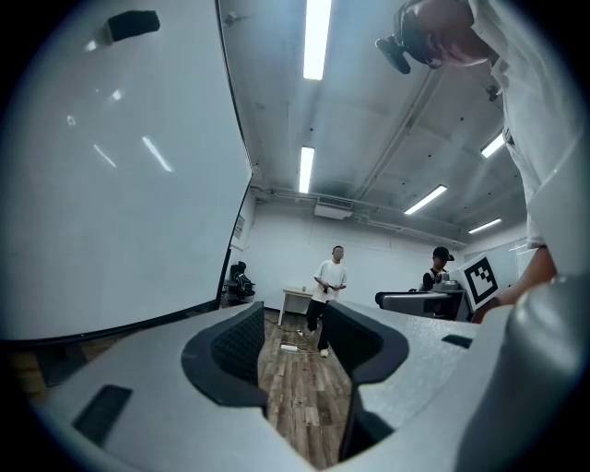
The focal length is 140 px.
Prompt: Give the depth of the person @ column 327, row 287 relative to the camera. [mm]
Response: approximately 2140 millimetres

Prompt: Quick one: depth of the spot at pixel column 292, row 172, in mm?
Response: approximately 3413 millimetres

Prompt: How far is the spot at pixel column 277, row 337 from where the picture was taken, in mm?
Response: approximately 2112 millimetres

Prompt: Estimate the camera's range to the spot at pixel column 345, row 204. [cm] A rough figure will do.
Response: approximately 371 centimetres

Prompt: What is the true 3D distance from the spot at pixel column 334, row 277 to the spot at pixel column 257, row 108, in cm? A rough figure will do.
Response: approximately 316 centimetres

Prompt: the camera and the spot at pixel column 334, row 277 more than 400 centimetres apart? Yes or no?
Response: no

